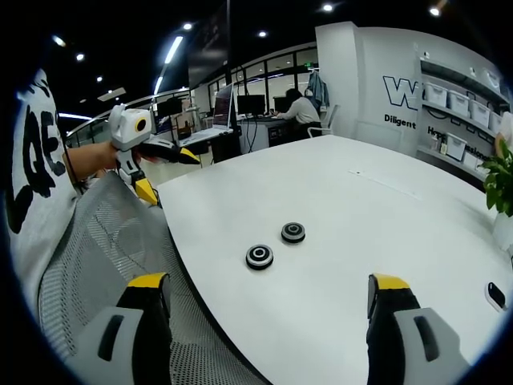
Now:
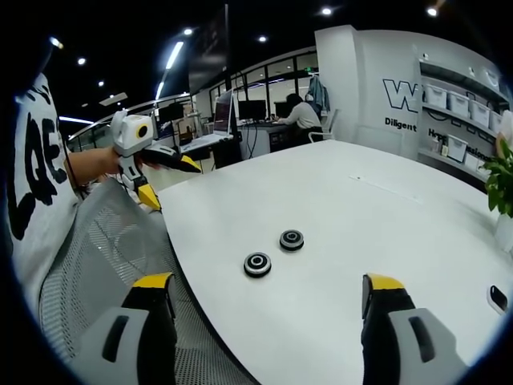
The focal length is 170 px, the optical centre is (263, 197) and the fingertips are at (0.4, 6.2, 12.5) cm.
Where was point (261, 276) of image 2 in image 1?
[263, 268]
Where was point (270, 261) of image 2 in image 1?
[272, 253]
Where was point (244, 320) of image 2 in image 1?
[247, 313]
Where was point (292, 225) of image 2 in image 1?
[292, 218]
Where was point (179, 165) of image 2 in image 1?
[178, 158]
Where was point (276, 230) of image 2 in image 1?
[278, 223]
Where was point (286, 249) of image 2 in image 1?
[288, 241]
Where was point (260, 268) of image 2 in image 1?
[262, 260]
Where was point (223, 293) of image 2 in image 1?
[225, 286]
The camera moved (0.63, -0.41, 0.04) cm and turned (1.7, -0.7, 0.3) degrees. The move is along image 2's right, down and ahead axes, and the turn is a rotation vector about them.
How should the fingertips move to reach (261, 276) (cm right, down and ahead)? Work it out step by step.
Match in image 1: (263, 268)
Lens distortion: small
Corrected for the turn = (263, 268) rotated by (-1.7, 0.7, -0.3) degrees = (265, 274)
Disparity in x = 265 − 261 = 4 px, too small to triangulate
Depth ≈ 24.2 cm
Right of the camera ≈ -0.3 cm
Down from the camera ≈ 12.1 cm
From the fingertips = (right, down, depth) − fingertips = (-0.3, 12.1, 24.2) − (0.4, 6.2, 12.5) = (-0.7, 5.9, 11.7) cm
Between the fingers? no
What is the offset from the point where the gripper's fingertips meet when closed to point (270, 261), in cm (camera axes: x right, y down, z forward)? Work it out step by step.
Match in image 1: (272, 253)
Lens distortion: small
Corrected for the turn = (272, 253) rotated by (-1.7, 0.7, -0.3) degrees = (274, 259)
Disparity in x = 274 − 270 = 4 px, too small to triangulate
Depth ≈ 25.6 cm
Right of the camera ≈ 1.1 cm
Down from the camera ≈ 10.1 cm
From the fingertips = (right, down, depth) − fingertips = (1.1, 10.1, 25.6) − (0.4, 6.2, 12.5) = (0.7, 3.9, 13.1) cm
Between the fingers? no
